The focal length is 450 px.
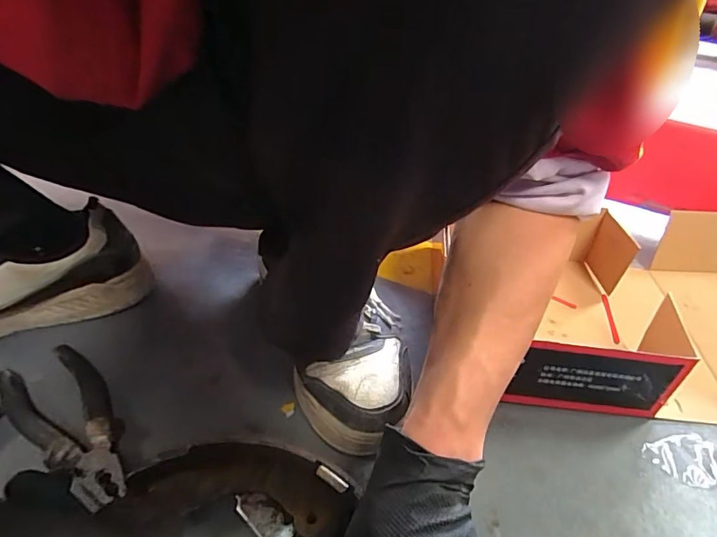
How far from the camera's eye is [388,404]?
14.67 inches

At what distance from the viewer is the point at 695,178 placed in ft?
2.351

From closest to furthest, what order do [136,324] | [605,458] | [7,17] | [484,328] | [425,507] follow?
[7,17] < [425,507] < [484,328] < [605,458] < [136,324]

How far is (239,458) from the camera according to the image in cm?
35.7

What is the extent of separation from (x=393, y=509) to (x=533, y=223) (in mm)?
206

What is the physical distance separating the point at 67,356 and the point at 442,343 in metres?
0.348

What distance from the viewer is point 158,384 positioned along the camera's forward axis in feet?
1.472

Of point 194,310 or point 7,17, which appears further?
point 194,310

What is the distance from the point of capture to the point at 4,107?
41.3 centimetres

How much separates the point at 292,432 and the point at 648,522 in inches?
12.06

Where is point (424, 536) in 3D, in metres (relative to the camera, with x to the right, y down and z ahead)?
(0.038, 0.149, 0.247)

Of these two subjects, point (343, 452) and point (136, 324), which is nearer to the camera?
point (343, 452)

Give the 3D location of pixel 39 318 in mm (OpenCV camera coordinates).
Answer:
(-308, 49, 486)

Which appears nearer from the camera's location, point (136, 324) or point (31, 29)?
point (31, 29)

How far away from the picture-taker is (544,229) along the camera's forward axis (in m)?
0.307

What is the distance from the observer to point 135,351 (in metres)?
0.476

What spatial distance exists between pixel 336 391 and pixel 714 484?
1.138ft

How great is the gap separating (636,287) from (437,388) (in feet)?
1.588

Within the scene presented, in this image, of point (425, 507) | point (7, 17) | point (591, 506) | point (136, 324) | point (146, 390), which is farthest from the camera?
point (136, 324)

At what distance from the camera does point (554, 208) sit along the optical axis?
307 millimetres

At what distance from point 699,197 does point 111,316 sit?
88.4 centimetres

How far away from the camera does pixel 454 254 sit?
33.6 centimetres

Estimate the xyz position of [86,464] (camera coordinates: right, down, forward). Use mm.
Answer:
(-200, 147, 366)
